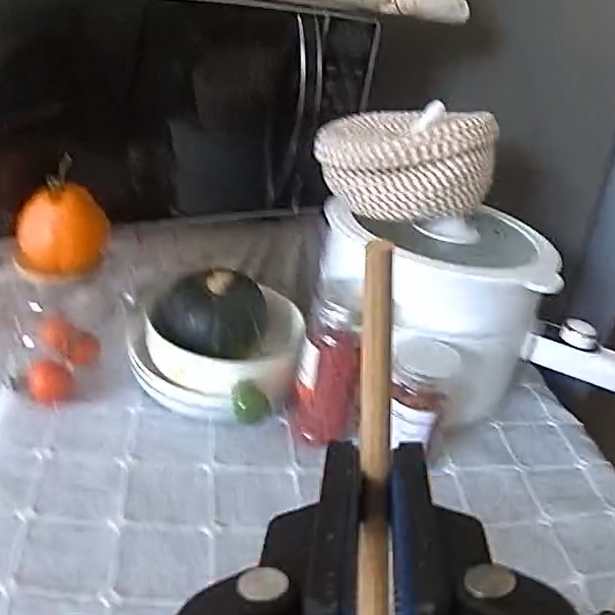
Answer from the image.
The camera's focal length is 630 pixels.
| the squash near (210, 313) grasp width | 10 centimeters. |
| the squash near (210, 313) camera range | 54 centimeters. |
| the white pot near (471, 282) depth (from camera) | 52 centimeters. |
